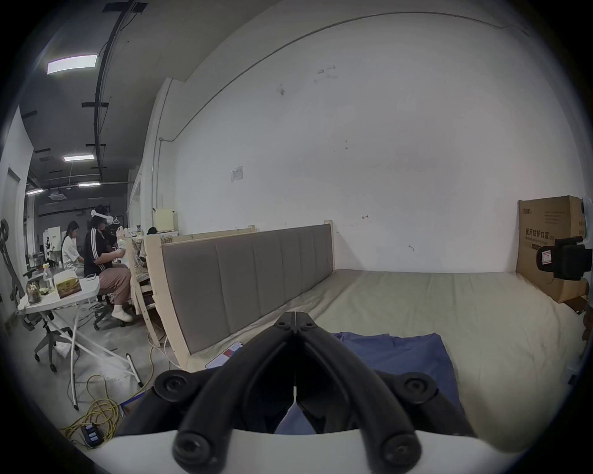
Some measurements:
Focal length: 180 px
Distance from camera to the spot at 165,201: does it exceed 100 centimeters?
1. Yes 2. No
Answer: 1.
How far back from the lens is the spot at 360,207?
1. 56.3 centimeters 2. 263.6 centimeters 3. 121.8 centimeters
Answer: 3.
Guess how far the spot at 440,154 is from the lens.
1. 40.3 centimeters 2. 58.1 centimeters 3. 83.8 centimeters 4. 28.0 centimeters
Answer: 3.
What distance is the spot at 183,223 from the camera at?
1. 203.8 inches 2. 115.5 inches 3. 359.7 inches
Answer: 2.
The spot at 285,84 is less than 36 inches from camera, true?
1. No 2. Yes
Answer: 1.
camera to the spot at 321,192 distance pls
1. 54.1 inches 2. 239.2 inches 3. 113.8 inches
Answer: 1.
